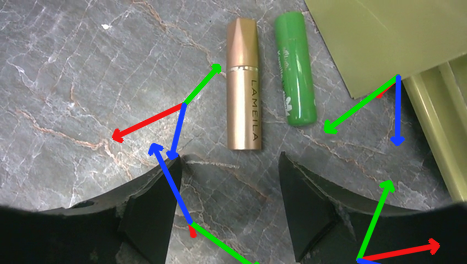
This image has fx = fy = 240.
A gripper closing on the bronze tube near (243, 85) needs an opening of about 2.0 centimetres.
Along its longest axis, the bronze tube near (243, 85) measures 7.9 centimetres.
